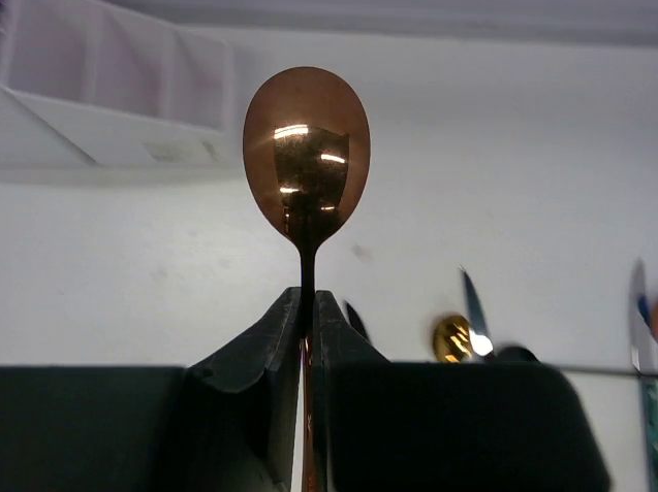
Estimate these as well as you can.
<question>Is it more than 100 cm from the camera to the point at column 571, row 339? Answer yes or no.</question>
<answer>no</answer>
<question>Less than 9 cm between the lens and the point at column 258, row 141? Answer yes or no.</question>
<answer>no</answer>
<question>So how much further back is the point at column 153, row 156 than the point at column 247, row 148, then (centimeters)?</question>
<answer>25.5 cm</answer>
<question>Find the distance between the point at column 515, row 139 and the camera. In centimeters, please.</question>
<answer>44.3 cm</answer>
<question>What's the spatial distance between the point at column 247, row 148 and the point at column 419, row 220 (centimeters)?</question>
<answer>31.6 cm</answer>
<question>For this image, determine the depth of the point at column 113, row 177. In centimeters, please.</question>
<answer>40.7 cm</answer>
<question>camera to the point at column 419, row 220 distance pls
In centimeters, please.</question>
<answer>41.4 cm</answer>
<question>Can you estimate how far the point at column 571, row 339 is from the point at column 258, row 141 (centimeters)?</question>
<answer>39.5 cm</answer>
